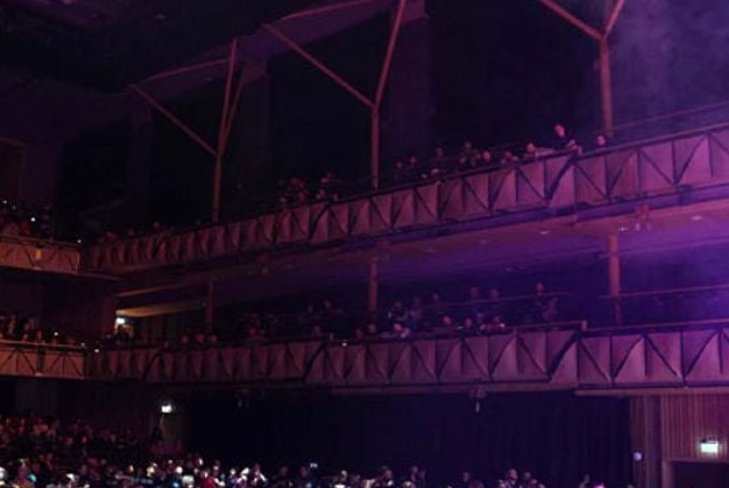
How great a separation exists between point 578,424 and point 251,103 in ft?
42.9

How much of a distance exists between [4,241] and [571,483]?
1537cm

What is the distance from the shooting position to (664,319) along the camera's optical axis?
15570 millimetres

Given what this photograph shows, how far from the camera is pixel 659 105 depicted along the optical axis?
17.4 meters

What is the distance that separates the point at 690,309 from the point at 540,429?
12.2 ft

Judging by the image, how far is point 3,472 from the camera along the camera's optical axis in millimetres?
13653

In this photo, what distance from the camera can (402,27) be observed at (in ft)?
72.4

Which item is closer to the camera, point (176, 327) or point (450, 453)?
point (450, 453)

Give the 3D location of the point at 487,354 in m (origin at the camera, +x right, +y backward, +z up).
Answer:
(2.27, -16.61, -2.07)

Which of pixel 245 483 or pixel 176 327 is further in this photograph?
pixel 176 327

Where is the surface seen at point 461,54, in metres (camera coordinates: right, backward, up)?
(2.20, -20.80, 4.25)

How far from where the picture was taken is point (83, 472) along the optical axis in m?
15.1

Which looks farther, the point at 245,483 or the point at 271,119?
the point at 271,119

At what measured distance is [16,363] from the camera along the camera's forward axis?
2277cm

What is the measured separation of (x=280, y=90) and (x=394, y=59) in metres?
3.98

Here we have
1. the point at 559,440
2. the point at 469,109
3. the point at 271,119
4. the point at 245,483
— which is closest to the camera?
the point at 245,483

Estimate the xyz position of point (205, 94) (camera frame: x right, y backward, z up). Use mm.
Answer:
(-4556, -26215, 4237)

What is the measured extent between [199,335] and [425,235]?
688cm

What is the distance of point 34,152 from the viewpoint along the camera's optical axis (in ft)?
90.5

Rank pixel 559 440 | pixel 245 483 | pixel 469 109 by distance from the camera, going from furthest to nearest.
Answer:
pixel 469 109 > pixel 559 440 > pixel 245 483

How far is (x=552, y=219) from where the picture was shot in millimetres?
16811

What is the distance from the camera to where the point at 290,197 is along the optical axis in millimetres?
21061

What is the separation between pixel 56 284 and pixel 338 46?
11.1 metres
